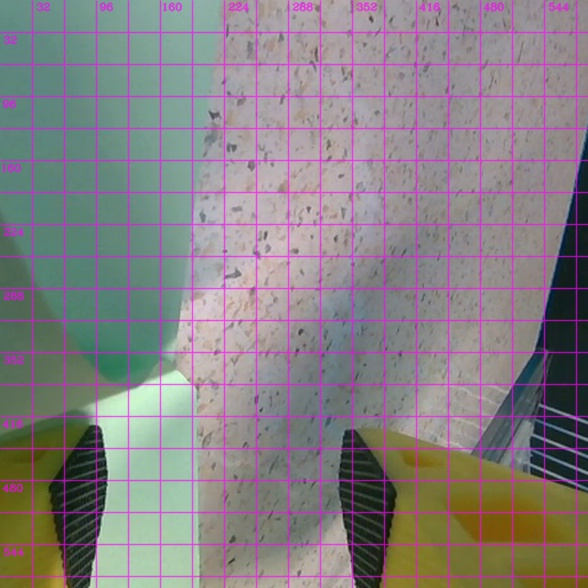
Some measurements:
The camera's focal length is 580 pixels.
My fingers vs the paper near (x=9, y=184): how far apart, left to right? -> Left 28mm
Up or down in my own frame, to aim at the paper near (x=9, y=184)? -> Up
